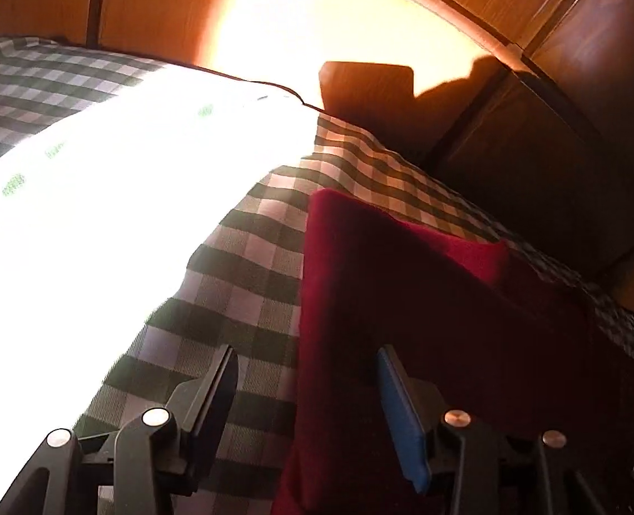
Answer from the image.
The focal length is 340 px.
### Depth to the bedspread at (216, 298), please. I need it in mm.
169 mm

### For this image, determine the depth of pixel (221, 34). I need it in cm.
25.9 cm

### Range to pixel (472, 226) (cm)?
34.0 cm

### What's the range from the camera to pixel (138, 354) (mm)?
136 mm

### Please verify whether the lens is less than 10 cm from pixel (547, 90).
No

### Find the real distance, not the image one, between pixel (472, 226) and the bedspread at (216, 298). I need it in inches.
11.1 in

